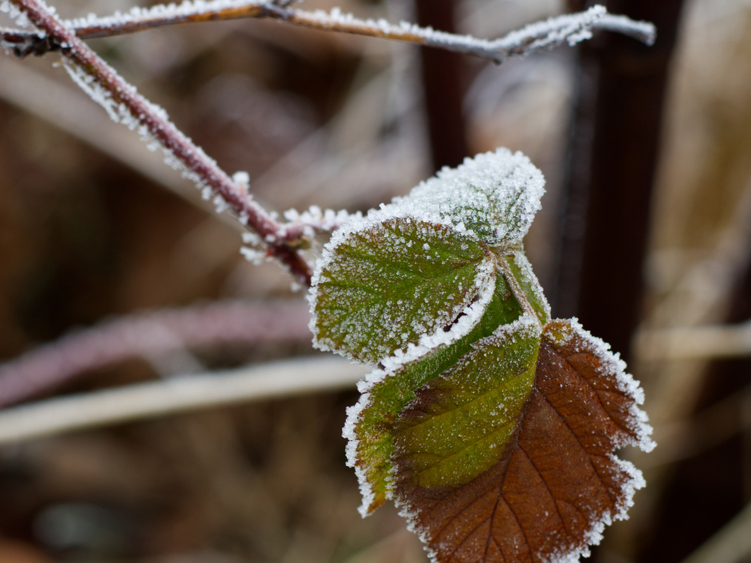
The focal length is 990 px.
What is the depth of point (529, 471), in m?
0.16
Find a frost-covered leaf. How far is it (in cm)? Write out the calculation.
Location: (507, 454)
Edges: (411, 521), (625, 374)
Apparent size = sqrt((625 - 411)^2 + (521 - 374)^2) = 260 px
Actual size: about 4.0 cm
Distance from the camera = focal length * actual size / apparent size = 990 * 4.0 / 260 = 15.2 cm
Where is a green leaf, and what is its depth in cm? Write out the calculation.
Location: (402, 391)
Edges: (352, 464), (505, 282)
Apparent size = sqrt((505 - 352)^2 + (464 - 282)^2) = 238 px
Actual size: about 3.7 cm
Distance from the camera = focal length * actual size / apparent size = 990 * 3.7 / 238 = 15.4 cm
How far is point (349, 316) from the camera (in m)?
0.15
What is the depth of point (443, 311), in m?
0.16
